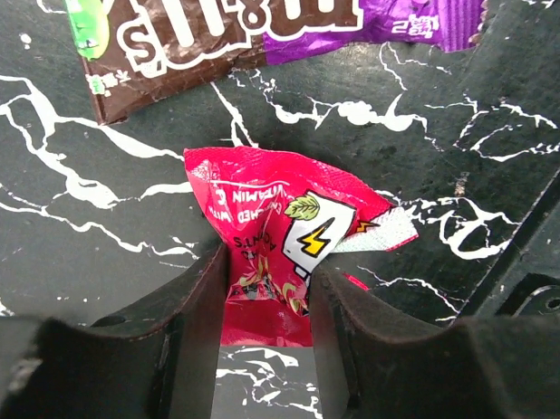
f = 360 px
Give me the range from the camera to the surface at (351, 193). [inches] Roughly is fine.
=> 5
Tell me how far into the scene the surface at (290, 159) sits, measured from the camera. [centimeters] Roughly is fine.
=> 12
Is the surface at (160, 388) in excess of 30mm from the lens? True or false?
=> True.
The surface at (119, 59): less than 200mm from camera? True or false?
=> True.
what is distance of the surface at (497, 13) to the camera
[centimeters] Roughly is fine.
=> 12
